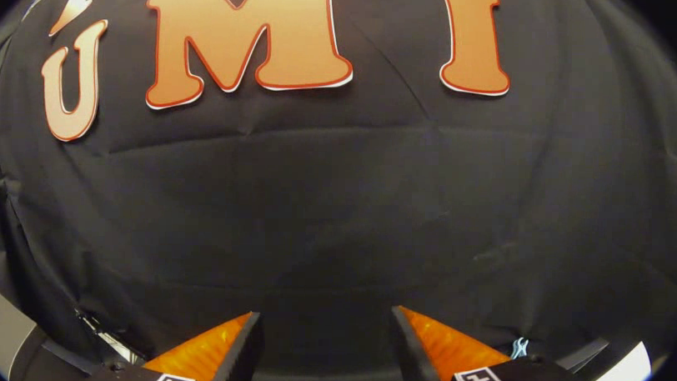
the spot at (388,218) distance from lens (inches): 20.4
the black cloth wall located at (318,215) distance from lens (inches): 19.9
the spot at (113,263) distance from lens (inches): 21.0
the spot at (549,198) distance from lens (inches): 20.6
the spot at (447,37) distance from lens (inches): 15.5
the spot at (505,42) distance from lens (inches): 15.4
